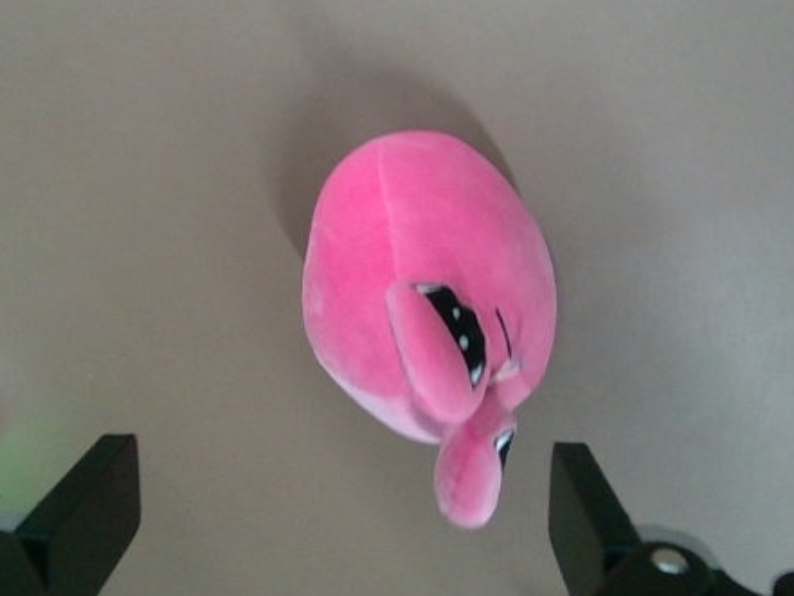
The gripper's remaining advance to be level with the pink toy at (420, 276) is 17.5 cm.
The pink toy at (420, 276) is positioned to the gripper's right.
